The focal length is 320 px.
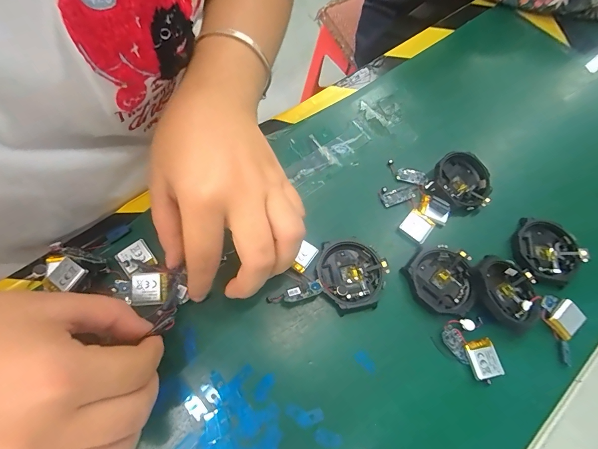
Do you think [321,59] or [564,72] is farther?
[321,59]

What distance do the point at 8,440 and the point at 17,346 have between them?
0.033 meters

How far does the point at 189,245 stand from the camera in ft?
0.596

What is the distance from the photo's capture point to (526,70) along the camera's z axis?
392mm

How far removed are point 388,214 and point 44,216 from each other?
24.0cm

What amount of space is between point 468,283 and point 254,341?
16.2 centimetres

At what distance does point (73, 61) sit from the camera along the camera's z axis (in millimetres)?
158

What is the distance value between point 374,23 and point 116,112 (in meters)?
0.566

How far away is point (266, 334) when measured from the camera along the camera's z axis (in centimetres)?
22.1

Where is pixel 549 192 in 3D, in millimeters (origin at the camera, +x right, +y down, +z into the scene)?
(349, -45, 448)

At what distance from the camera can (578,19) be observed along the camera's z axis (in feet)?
1.230

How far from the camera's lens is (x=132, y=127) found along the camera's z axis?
0.722 ft

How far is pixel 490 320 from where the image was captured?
0.227 metres

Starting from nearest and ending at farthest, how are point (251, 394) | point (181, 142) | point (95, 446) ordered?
point (95, 446) < point (181, 142) < point (251, 394)

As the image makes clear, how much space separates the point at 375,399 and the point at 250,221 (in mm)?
141

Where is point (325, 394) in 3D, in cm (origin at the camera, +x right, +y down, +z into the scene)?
(1.7, 10.9, 20.8)

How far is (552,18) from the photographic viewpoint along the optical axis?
0.376 metres

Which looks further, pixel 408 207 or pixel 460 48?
pixel 460 48

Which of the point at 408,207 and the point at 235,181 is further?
the point at 408,207

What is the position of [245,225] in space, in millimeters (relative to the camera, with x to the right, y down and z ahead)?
(-29, 1, 177)

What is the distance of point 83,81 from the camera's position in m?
0.168

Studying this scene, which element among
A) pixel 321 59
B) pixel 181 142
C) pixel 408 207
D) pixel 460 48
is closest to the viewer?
pixel 181 142

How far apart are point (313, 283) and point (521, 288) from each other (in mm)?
157
